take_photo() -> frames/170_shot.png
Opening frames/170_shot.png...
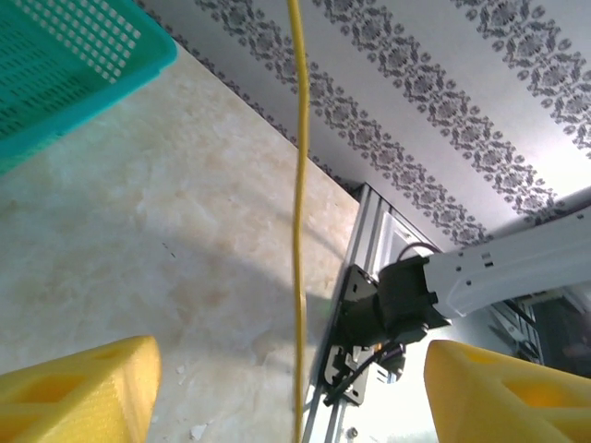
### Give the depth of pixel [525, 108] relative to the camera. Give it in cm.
55.8

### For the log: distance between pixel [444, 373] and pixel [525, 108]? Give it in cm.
61.8

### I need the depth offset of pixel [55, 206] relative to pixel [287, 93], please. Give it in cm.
-30.8

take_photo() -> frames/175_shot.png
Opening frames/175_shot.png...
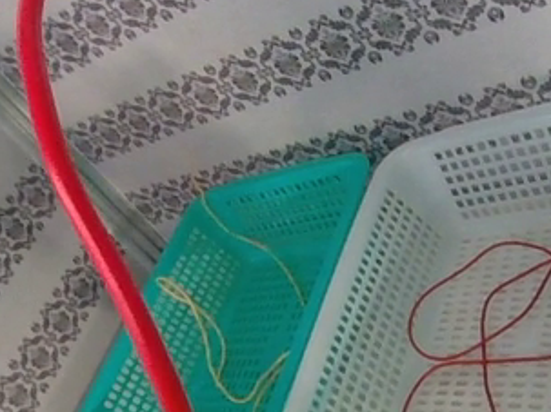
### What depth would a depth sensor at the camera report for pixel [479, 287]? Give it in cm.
67.3

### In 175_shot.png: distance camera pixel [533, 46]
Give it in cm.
66.5

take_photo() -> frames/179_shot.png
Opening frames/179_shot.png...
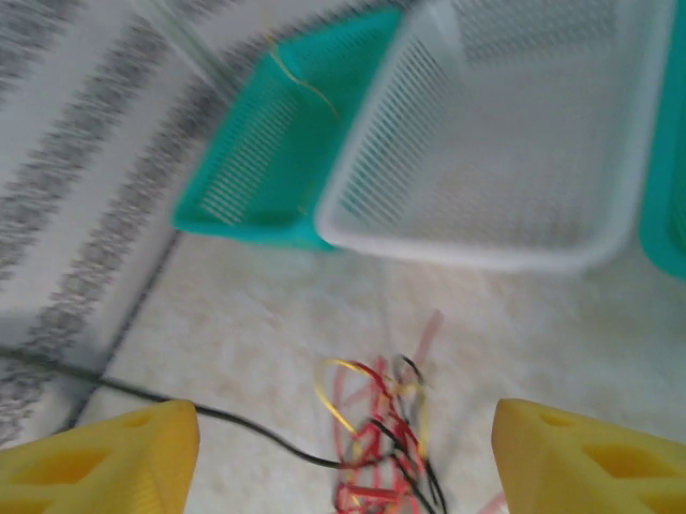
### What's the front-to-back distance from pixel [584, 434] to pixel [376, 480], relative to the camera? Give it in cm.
29.8

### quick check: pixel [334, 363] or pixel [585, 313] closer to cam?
pixel [585, 313]

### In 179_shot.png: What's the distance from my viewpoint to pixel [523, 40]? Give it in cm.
48.6

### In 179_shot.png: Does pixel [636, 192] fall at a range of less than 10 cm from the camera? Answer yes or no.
No

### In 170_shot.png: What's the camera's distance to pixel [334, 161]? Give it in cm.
71.9

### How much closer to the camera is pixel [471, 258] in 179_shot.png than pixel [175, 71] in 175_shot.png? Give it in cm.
51.5

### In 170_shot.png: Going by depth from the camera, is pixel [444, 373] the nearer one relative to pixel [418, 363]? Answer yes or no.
Yes

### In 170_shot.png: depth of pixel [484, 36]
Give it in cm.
51.4

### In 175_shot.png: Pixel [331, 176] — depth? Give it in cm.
77.9

